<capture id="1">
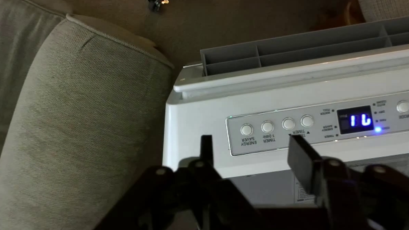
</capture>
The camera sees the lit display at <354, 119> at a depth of 11.8 in.
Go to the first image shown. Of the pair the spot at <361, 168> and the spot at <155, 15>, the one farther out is the spot at <155, 15>.
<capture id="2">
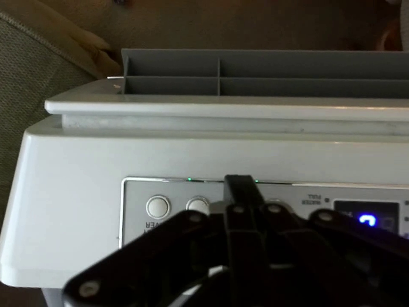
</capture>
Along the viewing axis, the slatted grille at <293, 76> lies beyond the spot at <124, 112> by 2.2 in.
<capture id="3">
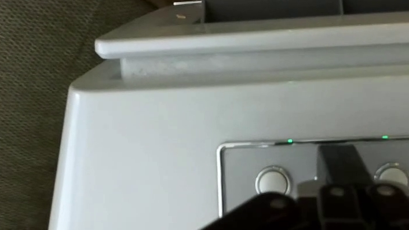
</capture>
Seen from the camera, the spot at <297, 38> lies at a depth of 7.3 in.
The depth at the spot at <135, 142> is 7.9 in.
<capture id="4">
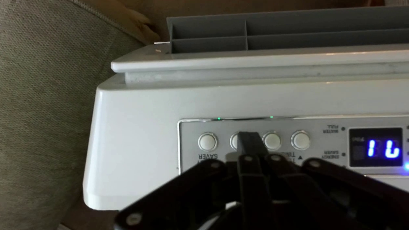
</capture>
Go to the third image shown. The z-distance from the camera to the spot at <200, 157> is 7.7 in.
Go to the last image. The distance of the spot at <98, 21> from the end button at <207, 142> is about 9.6 in.
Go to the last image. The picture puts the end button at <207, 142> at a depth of 7.7 in.
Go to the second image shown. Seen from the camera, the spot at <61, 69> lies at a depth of 13.5 in.
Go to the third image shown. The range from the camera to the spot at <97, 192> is 8.1 in.
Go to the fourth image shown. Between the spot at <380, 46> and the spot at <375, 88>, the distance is 1.7 in.
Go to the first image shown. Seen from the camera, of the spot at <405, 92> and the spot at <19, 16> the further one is the spot at <19, 16>.
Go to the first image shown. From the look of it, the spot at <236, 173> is 12.3 in from the camera.
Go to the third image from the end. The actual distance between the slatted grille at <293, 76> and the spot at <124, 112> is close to 5.6 in.
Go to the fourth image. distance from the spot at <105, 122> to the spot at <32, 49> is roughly 7.8 in
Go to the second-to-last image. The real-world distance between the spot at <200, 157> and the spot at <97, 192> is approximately 2.1 in.
